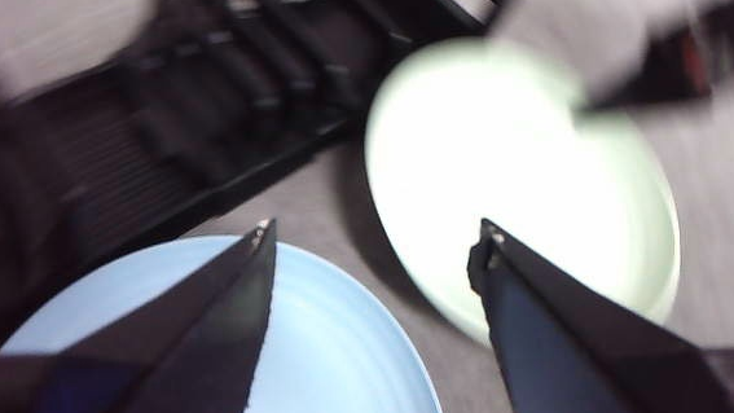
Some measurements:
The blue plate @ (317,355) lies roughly 19.2 centimeters from the fingertips.
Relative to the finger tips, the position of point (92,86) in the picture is higher.
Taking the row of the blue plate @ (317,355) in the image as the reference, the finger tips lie above it.
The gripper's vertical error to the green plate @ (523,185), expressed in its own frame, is 11.3 centimeters down.
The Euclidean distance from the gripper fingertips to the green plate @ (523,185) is 29.3 centimeters.
